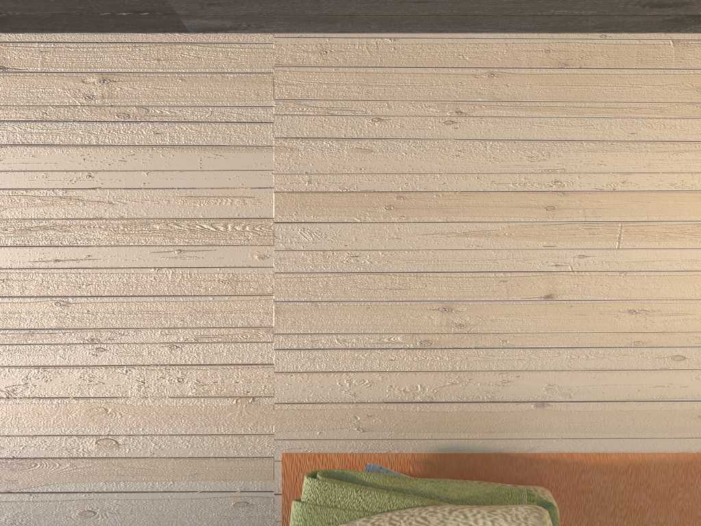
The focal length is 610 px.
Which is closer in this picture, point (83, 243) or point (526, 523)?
point (526, 523)

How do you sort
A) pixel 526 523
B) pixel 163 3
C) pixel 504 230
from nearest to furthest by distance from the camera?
1. pixel 526 523
2. pixel 163 3
3. pixel 504 230

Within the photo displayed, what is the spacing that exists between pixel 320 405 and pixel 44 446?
0.42 meters

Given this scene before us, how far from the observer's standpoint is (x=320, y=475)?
2.66 ft

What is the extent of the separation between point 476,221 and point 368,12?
13.2 inches

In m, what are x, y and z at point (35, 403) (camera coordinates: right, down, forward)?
(-0.47, 0.21, 0.91)

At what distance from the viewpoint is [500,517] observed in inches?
29.4

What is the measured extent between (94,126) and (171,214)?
175 mm

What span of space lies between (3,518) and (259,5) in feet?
2.74

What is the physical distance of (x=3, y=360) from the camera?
2.99 feet

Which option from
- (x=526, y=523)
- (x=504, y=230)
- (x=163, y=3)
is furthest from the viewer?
(x=504, y=230)

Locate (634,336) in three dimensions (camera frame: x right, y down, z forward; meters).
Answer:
(0.43, 0.11, 0.91)

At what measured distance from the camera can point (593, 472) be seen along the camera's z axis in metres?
0.91

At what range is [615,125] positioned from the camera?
911mm

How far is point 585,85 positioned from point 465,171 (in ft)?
0.73

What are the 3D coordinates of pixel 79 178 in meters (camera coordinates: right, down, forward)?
(-0.41, -0.13, 0.91)

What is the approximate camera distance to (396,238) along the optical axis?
0.91 meters

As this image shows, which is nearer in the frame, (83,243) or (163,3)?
(163,3)

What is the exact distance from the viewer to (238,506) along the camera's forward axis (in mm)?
910

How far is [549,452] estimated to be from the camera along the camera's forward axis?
2.99 feet

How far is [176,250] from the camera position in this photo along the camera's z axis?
911mm

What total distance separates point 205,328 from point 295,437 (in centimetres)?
21

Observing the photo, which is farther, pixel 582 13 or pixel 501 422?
pixel 501 422
